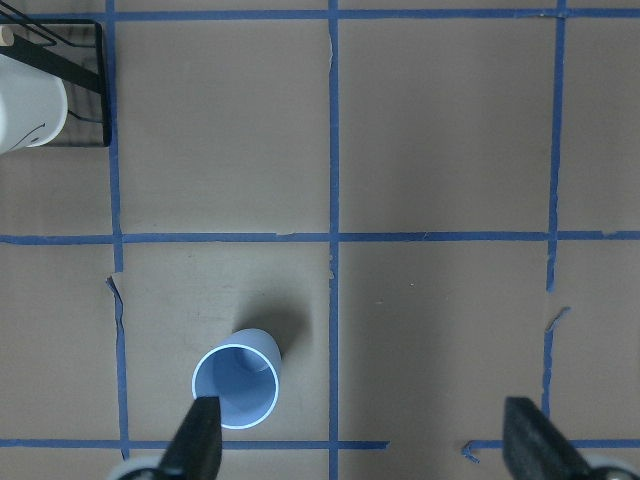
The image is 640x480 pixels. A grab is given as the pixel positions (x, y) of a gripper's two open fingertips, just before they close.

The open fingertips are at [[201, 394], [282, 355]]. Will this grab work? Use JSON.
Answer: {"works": true}

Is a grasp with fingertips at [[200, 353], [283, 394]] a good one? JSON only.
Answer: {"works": true}

